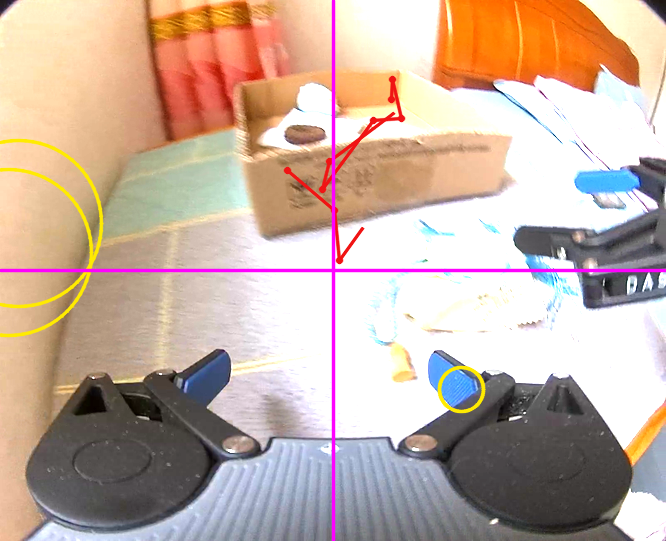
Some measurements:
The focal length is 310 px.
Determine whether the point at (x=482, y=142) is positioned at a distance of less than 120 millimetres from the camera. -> No
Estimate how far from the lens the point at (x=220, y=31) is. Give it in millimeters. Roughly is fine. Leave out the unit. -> 494
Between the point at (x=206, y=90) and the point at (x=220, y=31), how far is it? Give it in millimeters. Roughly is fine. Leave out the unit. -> 150
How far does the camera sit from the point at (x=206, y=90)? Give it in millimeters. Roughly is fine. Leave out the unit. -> 586
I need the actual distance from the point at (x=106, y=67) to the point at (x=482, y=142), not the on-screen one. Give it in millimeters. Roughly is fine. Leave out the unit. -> 524
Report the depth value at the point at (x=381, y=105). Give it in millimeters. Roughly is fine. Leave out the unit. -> 427
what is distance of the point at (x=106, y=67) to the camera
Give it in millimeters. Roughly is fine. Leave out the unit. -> 295
